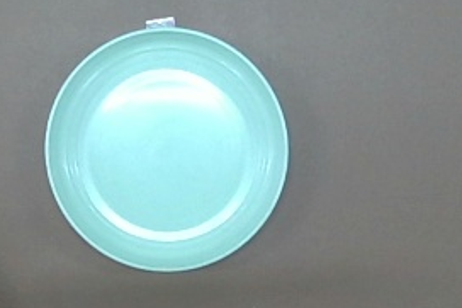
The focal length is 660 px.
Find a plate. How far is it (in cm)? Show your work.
Position in the image: (165, 148)
Endpoints: (166, 28), (166, 271)
Apparent span = 271 - 28 = 243 px
Physical span ≈ 19.8 cm
Depth = focal length × physical span / apparent span = 660 × 19.8 / 243 = 53.8 cm
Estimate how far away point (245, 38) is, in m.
0.54
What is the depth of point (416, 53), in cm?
54.1
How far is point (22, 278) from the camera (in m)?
0.57
